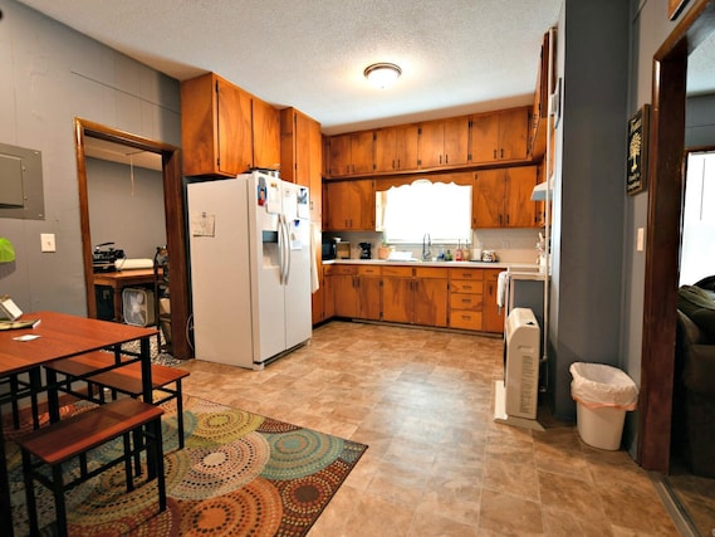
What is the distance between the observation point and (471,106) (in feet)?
13.8

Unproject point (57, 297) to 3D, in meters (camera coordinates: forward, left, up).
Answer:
(2.60, 2.19, -0.21)

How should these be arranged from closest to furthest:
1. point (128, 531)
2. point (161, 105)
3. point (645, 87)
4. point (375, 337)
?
point (128, 531) < point (645, 87) < point (161, 105) < point (375, 337)

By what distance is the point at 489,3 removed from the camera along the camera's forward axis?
7.95 ft

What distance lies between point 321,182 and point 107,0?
303 centimetres

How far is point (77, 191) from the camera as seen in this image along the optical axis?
2.69m

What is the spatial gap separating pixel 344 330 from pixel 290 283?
134 centimetres

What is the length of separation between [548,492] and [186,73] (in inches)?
163

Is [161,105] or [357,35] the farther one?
[161,105]

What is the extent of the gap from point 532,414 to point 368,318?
113 inches

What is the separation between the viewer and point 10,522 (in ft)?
4.51

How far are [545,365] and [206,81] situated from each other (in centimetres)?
384

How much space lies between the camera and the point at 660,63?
1.73 metres

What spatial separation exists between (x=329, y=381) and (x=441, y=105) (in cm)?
329

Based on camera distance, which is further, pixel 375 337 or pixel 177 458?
pixel 375 337

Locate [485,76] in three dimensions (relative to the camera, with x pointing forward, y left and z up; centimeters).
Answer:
(345, -121, 182)

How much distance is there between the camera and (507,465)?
6.40 ft

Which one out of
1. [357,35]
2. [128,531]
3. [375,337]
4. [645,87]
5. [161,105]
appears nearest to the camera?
[128,531]

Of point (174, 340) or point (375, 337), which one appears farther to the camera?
point (375, 337)

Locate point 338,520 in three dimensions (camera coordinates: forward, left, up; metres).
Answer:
(1.59, 0.08, -1.11)

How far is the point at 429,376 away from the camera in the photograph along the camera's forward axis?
125 inches

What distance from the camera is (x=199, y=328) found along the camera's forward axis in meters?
3.55

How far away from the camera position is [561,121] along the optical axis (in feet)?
7.69
